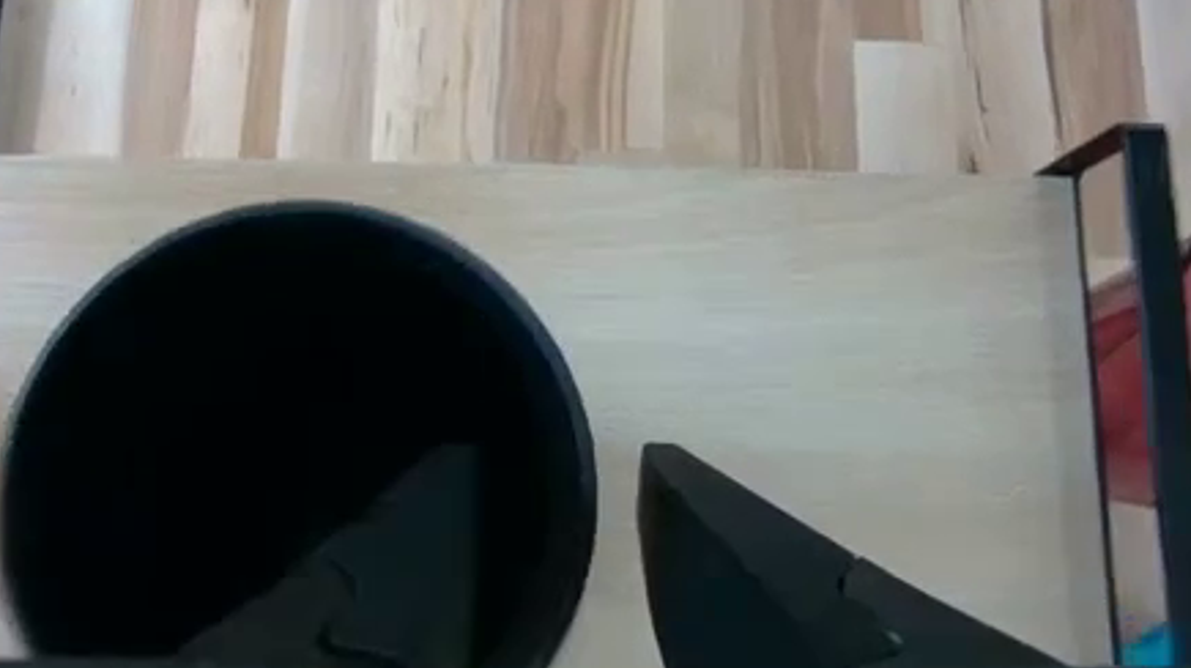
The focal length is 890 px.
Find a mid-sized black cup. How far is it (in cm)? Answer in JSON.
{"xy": [275, 316], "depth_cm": 14.1}
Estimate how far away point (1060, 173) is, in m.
0.246
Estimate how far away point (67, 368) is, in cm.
12.0
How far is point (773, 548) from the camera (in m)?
0.077
